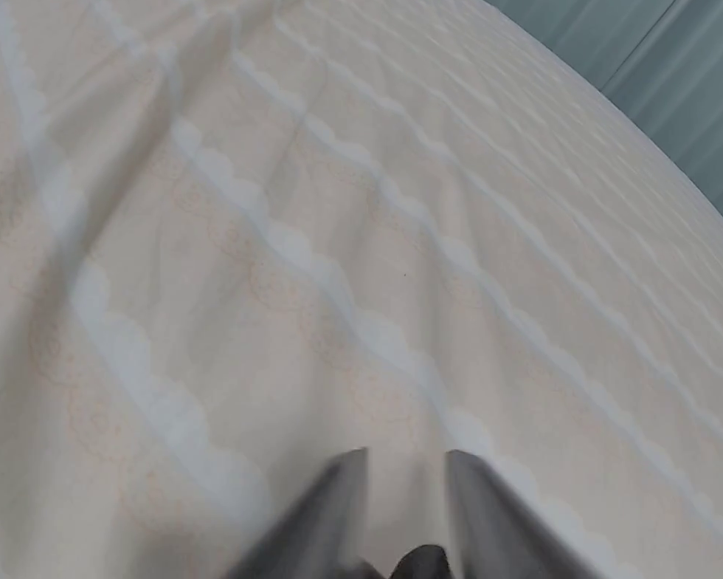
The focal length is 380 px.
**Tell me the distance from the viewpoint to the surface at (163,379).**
Depth: 0.115 m.

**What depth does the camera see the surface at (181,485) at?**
Its depth is about 0.101 m.

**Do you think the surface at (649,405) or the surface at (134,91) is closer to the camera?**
The surface at (134,91), by the look of it.

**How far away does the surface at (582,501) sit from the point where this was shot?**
It's roughly 0.143 m from the lens.

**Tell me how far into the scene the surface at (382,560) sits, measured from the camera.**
Looks like 0.107 m.

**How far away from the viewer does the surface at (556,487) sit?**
Roughly 0.144 m from the viewpoint.

